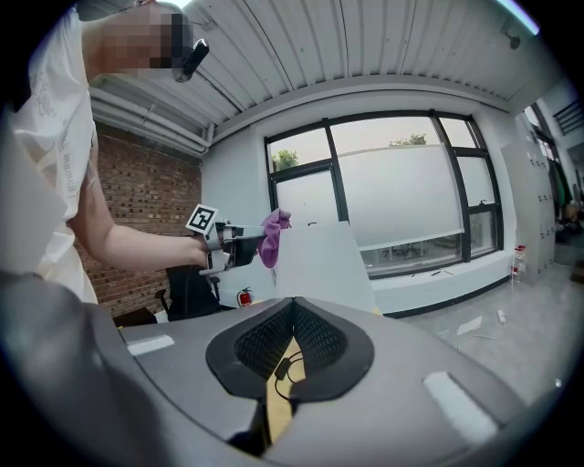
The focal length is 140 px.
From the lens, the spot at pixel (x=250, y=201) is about 171.3 centimeters away.
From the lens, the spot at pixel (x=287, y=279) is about 23.0 centimeters away.
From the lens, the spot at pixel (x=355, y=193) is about 159.1 centimeters away.
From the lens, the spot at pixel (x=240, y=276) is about 175.5 centimeters away.
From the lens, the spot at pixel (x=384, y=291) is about 121.2 centimeters away.
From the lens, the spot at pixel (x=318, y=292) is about 20.2 centimeters away.
